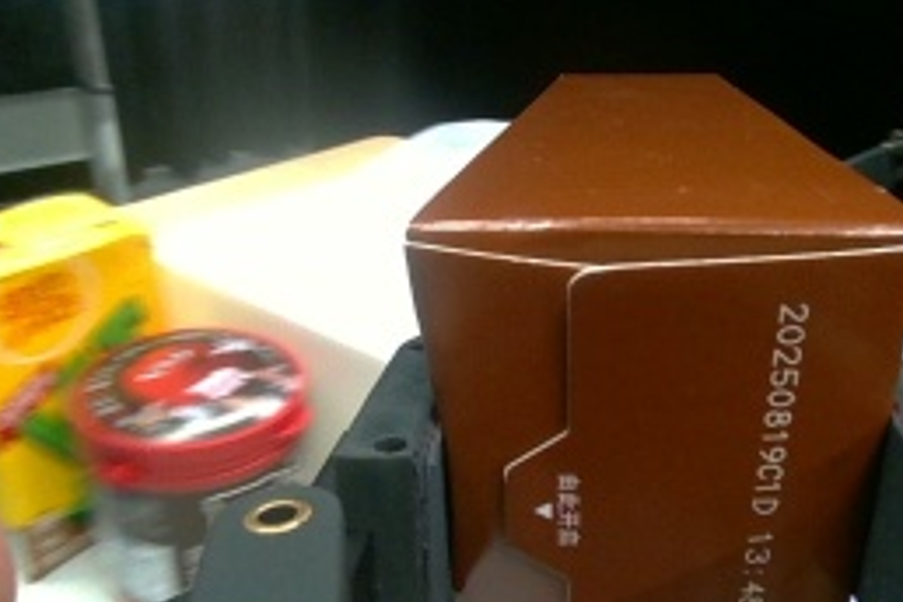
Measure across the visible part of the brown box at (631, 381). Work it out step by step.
Actual size ≈ 4.7 cm
Endpoints: (426, 337), (881, 436)
Size in pixels = √((881 - 426)² + (436 - 337)²) = 466 px
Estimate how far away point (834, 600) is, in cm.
8.5
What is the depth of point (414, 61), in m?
1.52
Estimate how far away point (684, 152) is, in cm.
10.2
